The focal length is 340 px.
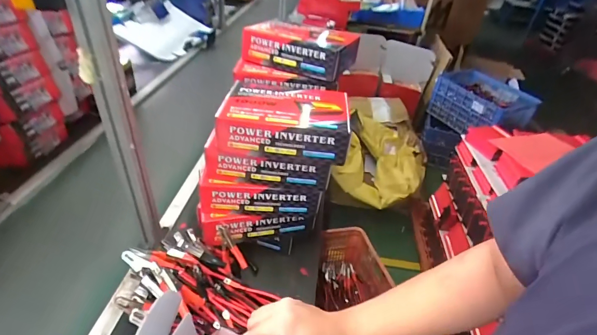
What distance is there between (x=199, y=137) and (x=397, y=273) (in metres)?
1.286

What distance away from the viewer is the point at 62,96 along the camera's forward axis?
3.775 ft

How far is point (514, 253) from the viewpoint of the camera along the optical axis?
363 millimetres

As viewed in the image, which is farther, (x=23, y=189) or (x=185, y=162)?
(x=185, y=162)

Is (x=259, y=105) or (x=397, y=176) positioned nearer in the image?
(x=259, y=105)

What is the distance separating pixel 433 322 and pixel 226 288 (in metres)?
0.453

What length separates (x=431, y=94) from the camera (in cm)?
257.0

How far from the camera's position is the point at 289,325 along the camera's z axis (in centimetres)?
39.0

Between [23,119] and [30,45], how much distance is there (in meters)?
0.225

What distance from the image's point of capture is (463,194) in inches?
55.40

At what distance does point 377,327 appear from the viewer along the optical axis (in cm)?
41.4

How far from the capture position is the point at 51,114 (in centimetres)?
112.8

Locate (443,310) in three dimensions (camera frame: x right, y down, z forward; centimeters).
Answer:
(17.5, 17.3, 41.0)

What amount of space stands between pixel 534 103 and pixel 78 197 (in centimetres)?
240.5

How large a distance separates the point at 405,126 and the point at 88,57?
2300 millimetres

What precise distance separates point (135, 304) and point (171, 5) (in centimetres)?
234.2

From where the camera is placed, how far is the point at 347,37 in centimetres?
88.7

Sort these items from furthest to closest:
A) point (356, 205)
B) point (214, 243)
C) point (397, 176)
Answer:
1. point (356, 205)
2. point (397, 176)
3. point (214, 243)

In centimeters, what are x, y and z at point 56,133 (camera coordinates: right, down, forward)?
(-82.2, -11.5, 115.1)

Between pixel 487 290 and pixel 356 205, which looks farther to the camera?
pixel 356 205

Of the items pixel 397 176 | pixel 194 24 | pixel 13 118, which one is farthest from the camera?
pixel 194 24

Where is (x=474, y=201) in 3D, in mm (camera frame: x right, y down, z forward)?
(688, 135, 1329)

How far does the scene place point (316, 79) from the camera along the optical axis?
34.59 inches
